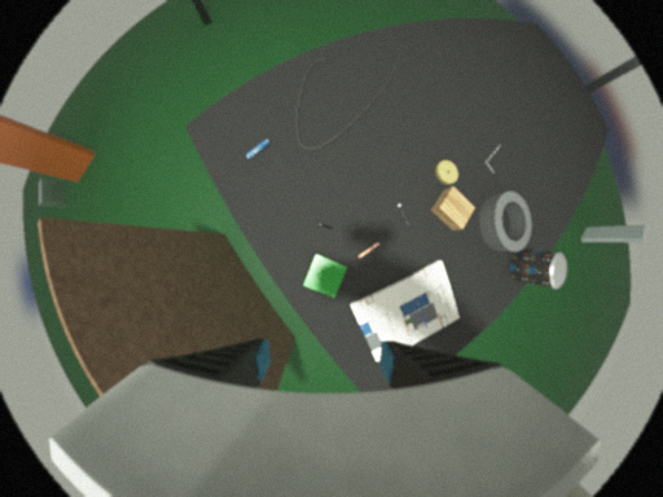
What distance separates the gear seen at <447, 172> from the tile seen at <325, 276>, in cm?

29.1 cm

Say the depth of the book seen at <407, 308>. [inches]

14.0 in

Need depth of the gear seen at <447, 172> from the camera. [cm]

36.2 cm

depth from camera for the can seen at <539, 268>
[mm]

281 mm

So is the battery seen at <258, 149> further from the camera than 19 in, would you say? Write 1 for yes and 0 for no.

0

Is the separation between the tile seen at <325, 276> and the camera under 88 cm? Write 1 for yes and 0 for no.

1

